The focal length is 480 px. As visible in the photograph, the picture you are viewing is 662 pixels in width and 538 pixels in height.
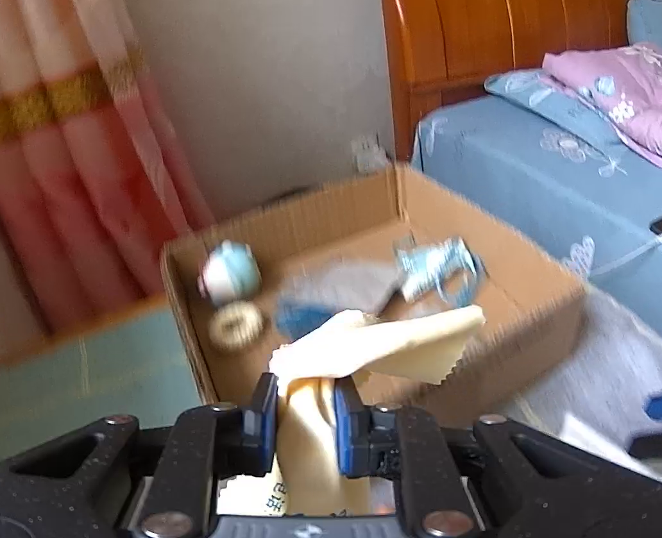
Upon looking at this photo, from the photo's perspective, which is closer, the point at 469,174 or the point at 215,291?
the point at 215,291

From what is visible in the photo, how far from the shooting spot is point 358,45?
118.5cm

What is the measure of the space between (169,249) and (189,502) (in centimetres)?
37.0

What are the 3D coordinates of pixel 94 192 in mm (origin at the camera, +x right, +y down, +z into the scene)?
(-364, -120, 669)

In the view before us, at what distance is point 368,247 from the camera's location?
47.5cm

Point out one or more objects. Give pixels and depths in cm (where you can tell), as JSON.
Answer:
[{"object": "yellow cloth", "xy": [376, 344], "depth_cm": 14.4}, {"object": "cardboard box", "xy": [537, 327], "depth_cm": 27.8}, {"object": "cream ring", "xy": [237, 326]}, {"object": "round blue-and-white plush", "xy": [231, 278], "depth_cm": 40.5}]

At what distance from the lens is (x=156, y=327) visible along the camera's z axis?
0.430 m

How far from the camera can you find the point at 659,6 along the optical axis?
1.211 m

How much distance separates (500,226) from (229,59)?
92.4cm

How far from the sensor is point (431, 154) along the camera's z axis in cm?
113.3

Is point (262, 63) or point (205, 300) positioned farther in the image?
point (262, 63)

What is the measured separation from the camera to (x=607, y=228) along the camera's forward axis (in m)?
0.710

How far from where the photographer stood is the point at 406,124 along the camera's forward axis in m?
1.190

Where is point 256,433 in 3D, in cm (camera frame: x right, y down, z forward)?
(-1.6, 3.6, 10.0)

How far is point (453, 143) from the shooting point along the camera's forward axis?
1.042 metres

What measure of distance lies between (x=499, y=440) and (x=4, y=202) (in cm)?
74.5

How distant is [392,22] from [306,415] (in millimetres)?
1132

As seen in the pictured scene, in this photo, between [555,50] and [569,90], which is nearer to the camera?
[569,90]
